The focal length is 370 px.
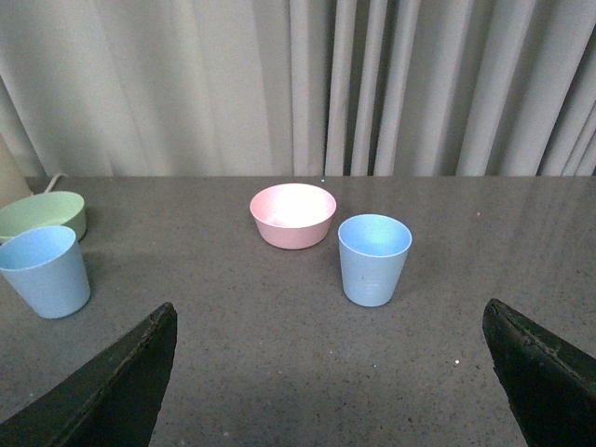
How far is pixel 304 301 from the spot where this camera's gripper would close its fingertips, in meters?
0.331

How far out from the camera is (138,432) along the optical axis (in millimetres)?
80

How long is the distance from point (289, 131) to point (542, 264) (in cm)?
44.6

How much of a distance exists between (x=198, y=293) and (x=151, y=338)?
0.370 meters

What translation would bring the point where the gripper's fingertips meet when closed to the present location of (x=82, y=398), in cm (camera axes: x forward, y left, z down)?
(-3.6, 4.6, 0.8)

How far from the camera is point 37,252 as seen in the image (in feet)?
1.357

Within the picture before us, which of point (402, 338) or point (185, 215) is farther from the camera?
point (185, 215)

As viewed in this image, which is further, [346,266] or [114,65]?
[114,65]

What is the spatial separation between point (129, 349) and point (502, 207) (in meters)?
0.643

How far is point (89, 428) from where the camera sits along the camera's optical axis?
0.209 feet

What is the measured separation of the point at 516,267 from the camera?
47.0cm

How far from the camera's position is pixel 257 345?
0.373m

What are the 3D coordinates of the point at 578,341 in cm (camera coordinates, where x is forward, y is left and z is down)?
(37.1, -28.3, 11.5)

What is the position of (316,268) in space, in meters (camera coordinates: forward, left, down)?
(0.476, -0.023, 0.052)

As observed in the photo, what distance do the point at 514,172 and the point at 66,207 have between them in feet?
2.557

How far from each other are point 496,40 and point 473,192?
0.242 meters

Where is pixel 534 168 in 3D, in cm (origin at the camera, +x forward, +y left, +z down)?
(68.0, -43.6, -11.1)

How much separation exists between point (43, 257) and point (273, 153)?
1.340 ft

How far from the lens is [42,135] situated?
69.2 centimetres

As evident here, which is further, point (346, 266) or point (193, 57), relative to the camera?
point (193, 57)

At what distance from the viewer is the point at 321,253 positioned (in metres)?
0.503

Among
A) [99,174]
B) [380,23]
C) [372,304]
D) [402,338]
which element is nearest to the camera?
[402,338]

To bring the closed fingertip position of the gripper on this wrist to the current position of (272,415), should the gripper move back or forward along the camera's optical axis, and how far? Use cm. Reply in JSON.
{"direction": "forward", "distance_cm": 21.1}

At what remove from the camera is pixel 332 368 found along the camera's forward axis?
34.9 cm

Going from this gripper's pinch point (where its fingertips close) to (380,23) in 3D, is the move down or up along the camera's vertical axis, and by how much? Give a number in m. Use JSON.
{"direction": "up", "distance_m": 0.322}

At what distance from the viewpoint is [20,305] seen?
0.427 m

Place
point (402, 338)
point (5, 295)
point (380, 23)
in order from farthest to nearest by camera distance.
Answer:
point (380, 23) > point (5, 295) > point (402, 338)
